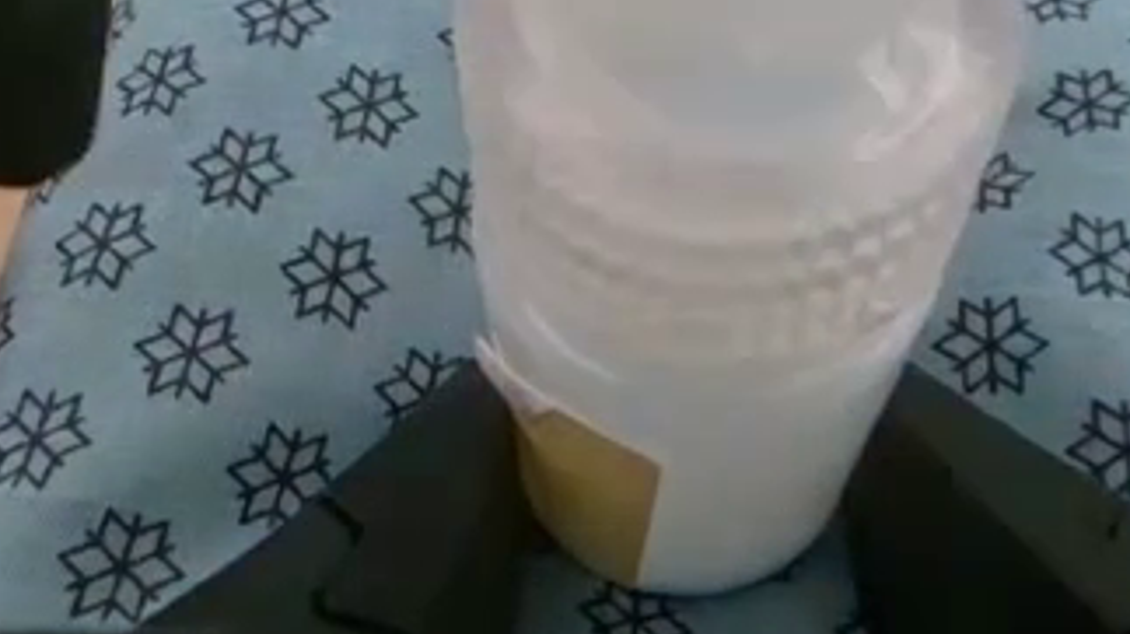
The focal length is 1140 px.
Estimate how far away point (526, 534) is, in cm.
9.8
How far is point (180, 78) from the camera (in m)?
0.118
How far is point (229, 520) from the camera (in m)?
0.097
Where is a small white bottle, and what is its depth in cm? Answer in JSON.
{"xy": [725, 173], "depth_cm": 6.3}
